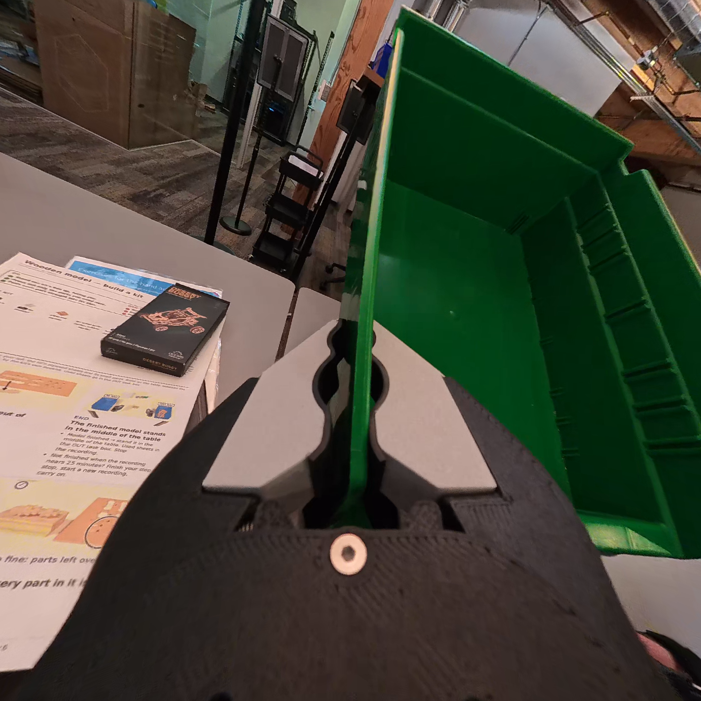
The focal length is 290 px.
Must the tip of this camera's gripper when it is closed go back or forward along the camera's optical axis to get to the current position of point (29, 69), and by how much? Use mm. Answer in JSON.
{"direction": "forward", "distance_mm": 2168}

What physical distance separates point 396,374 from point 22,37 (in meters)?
4.54

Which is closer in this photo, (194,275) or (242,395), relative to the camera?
(242,395)

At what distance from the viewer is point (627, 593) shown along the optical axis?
50.7 cm

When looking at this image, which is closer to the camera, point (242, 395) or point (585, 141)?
point (242, 395)

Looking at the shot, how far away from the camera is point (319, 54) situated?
16.350ft

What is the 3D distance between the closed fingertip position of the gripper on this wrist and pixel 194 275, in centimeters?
53.5

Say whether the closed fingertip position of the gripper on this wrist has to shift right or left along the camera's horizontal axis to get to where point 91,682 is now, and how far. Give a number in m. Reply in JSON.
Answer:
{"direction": "left", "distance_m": 0.033}

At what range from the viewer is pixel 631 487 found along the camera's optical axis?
0.18 m

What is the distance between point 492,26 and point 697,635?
5104 millimetres

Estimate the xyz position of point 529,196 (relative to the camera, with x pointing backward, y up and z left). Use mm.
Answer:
(-277, 145, -169)

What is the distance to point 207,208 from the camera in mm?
2365

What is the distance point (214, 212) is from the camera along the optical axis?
161.3 cm

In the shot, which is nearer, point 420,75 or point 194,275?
point 420,75

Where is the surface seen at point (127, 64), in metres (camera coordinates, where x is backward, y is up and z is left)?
(-2.094, 2.037, 1.590)

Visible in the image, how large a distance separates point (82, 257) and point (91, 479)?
0.41 metres

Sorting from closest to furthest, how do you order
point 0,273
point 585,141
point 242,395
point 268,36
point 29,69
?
1. point 242,395
2. point 585,141
3. point 0,273
4. point 268,36
5. point 29,69

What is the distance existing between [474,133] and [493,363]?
0.19 meters

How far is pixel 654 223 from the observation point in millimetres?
207

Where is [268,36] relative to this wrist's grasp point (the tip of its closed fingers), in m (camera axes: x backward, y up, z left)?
(-1.569, 1.822, 0.482)

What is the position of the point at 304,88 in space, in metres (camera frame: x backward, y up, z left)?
(-4.976, 4.438, 0.781)

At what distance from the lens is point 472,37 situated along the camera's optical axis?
335.8 centimetres

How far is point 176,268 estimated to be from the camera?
22.22 inches

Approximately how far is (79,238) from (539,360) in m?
0.70

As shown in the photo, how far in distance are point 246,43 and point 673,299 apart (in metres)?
1.73

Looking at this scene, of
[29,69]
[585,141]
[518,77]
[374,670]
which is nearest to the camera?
[374,670]

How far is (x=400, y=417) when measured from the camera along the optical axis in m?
0.08
